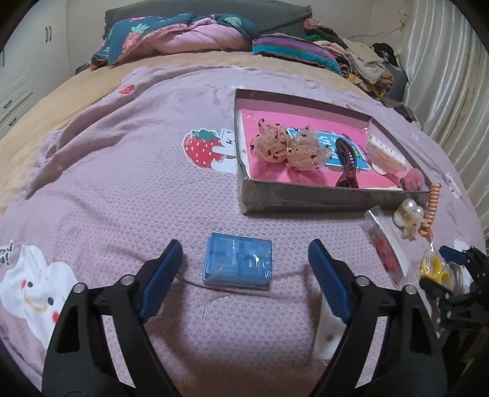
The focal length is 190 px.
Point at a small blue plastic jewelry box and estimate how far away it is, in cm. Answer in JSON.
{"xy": [237, 261], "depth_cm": 11.0}
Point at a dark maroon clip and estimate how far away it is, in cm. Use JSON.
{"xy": [345, 151], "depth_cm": 21.2}
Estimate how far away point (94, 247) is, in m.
0.118
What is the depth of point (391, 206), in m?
0.176
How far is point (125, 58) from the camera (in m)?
0.741
